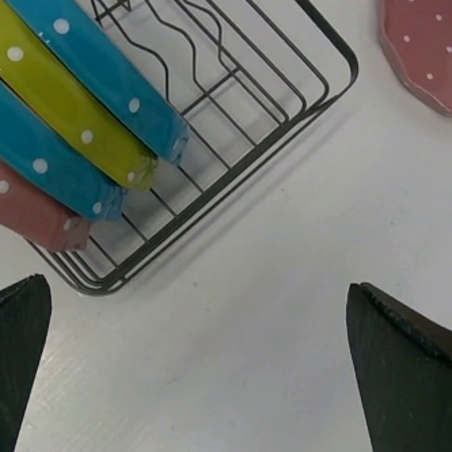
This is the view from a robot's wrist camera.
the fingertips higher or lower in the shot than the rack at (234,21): Lower
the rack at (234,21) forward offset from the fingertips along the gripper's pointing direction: 37.8 cm
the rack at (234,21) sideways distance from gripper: Right 1.6 cm
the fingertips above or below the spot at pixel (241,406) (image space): Above
